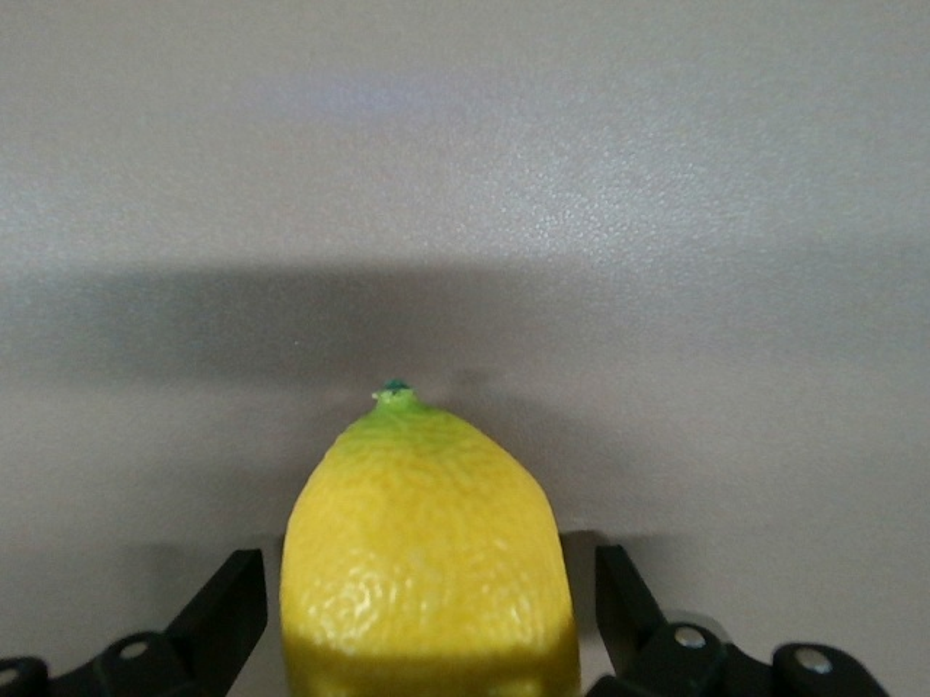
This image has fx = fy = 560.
from the fingertips, is the lemon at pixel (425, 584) under 4in away
True or false?

true

